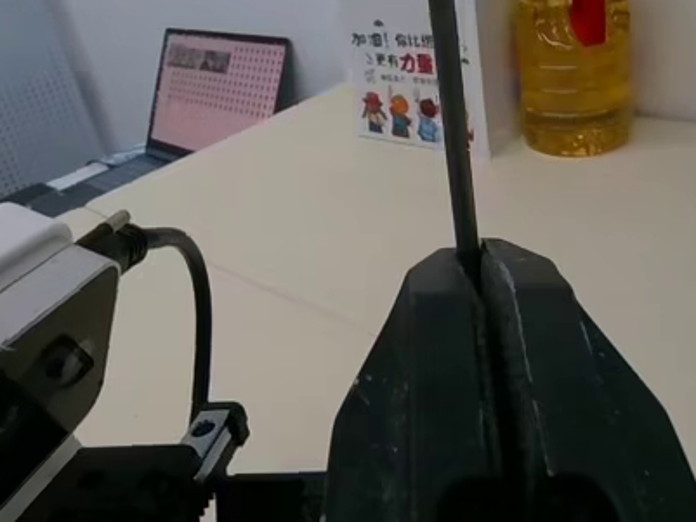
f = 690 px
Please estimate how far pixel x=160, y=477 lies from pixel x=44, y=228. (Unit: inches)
Around 2.3 inches.
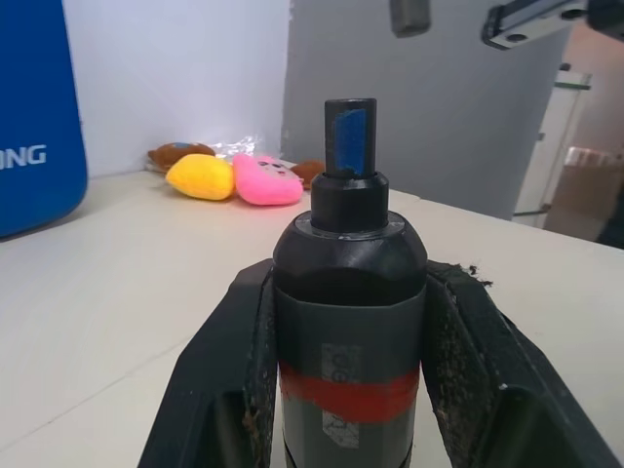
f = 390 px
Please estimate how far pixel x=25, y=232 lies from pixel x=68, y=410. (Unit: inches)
Around 10.5 inches.
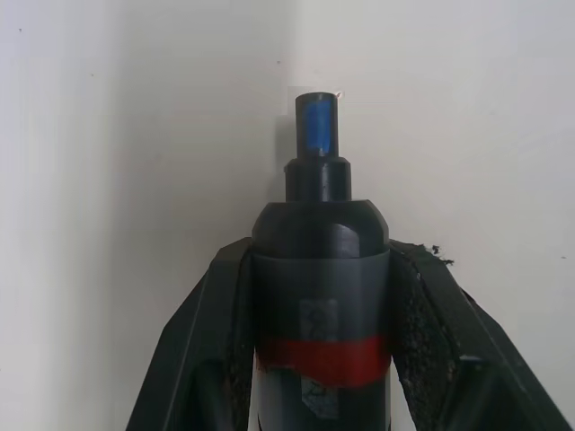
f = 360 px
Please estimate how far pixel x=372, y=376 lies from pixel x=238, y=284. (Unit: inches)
Around 1.4 inches.
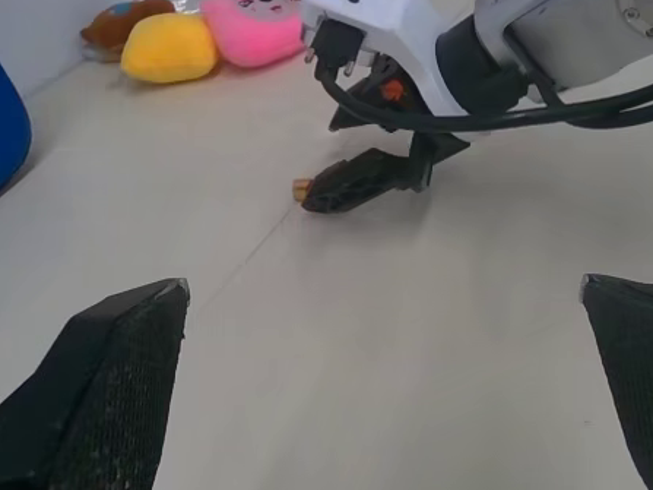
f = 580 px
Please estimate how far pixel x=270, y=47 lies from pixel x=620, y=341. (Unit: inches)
Around 18.7 inches.
